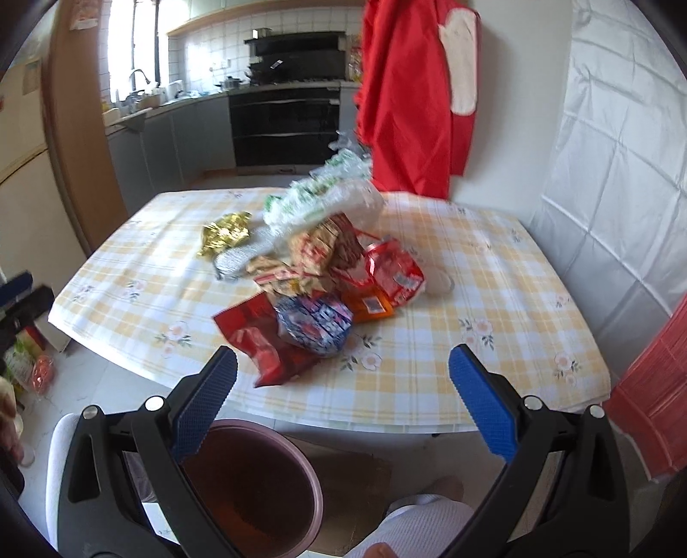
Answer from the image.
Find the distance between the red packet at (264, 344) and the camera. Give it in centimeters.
29.5

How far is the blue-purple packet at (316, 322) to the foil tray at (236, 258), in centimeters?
20.9

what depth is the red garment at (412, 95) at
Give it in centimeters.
50.5

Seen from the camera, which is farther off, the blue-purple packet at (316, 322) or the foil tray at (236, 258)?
foil tray

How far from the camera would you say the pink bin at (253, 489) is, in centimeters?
40.4

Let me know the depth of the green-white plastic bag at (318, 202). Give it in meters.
0.363

